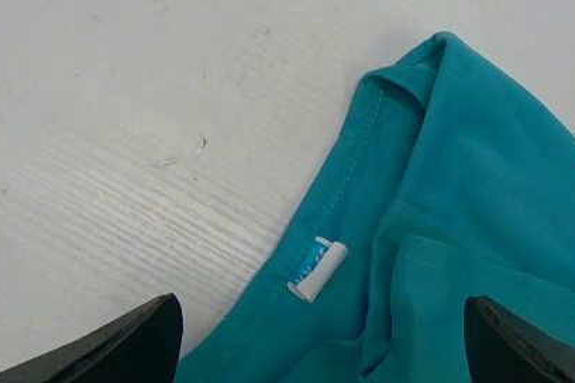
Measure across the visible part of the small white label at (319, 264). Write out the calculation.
True span ≈ 2.6 cm
Edges: (299, 298), (333, 241)
Span in pixels = √((333 - 299)² + (298 - 241)²) = 66 px
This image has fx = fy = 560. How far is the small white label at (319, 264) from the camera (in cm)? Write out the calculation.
Distance = focal length × true span / span in pixels = 560 × 2.6 / 66 = 22.1 cm
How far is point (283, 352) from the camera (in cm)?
21.4
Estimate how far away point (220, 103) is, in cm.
22.3
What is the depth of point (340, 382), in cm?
21.5
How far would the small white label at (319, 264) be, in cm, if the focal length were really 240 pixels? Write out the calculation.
Distance = focal length × true span / span in pixels = 240 × 2.6 / 66 = 9.5 cm
